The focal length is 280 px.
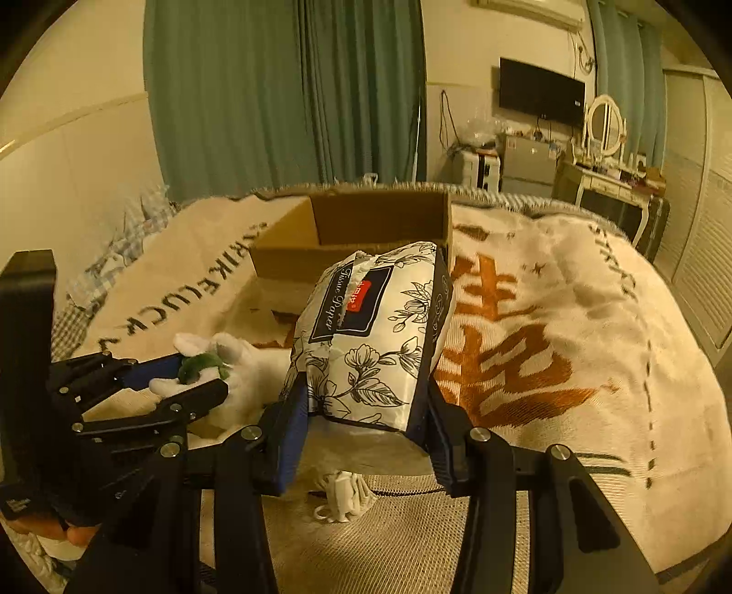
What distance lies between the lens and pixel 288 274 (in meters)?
0.297

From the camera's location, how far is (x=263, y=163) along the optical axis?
4.801 feet

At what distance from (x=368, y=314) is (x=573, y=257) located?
0.412 metres

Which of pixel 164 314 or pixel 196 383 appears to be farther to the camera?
pixel 164 314

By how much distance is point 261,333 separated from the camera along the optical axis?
1.155ft

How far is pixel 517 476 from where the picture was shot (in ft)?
0.198

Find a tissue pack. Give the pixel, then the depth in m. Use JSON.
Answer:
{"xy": [375, 338], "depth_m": 0.099}

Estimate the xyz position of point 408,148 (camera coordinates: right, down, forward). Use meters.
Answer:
(0.350, -1.285, 2.004)

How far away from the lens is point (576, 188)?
57.64 inches

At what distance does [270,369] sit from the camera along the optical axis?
0.251 m

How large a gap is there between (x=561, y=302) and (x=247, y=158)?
158.6 centimetres

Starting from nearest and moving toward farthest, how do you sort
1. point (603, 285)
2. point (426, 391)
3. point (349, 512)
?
point (426, 391)
point (349, 512)
point (603, 285)

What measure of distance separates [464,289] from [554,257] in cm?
17.4

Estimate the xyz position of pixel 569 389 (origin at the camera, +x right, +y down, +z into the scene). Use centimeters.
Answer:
(15.2, 6.2, 16.3)

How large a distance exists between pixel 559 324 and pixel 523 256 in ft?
0.729

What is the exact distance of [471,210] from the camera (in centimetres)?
57.0

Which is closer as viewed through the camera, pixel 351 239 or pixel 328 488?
pixel 328 488

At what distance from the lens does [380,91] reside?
1735 millimetres

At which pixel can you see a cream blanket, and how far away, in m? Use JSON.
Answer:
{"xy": [572, 329], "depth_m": 0.226}
